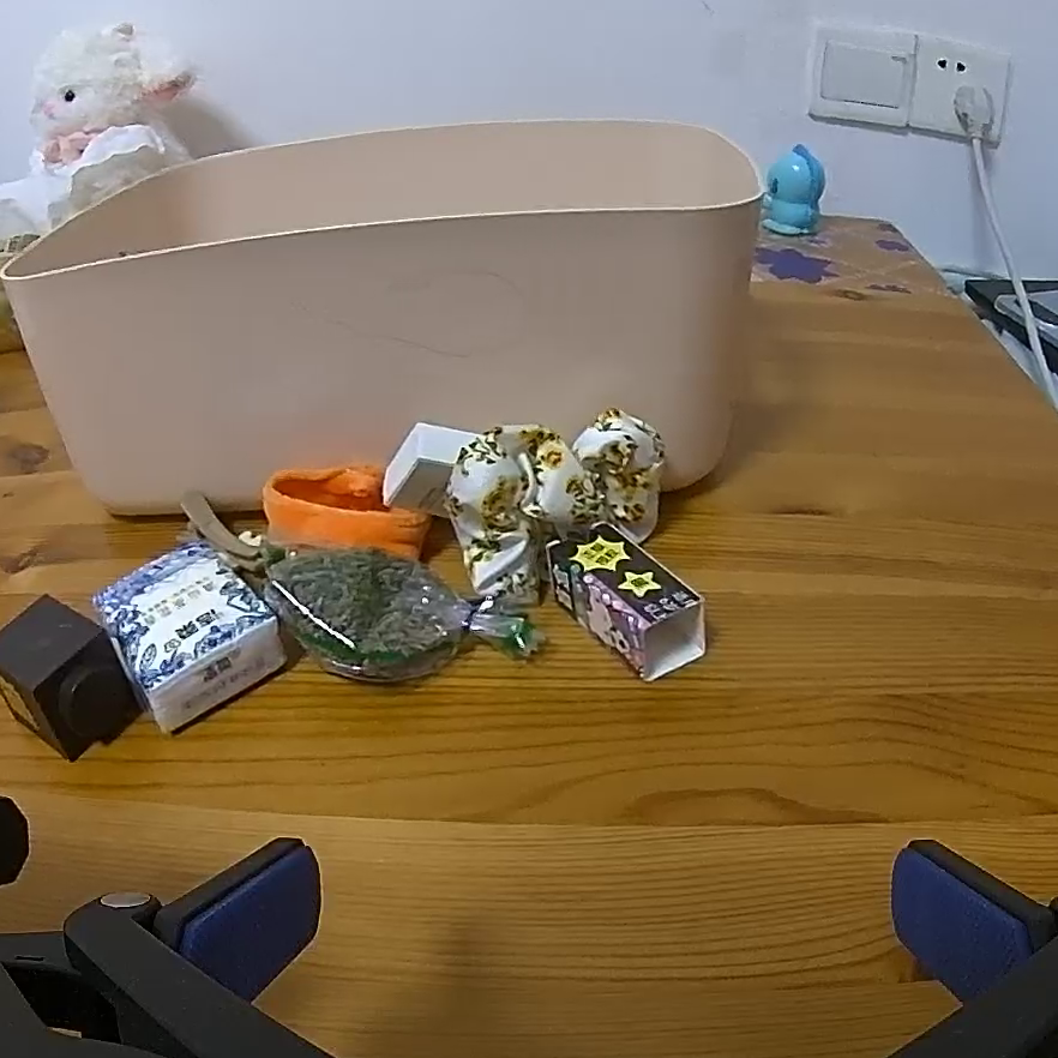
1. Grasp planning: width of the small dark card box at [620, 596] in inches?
1.2
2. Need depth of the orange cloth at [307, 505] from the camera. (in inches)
11.6
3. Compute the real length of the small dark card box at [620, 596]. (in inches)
2.3
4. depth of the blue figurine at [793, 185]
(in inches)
23.7
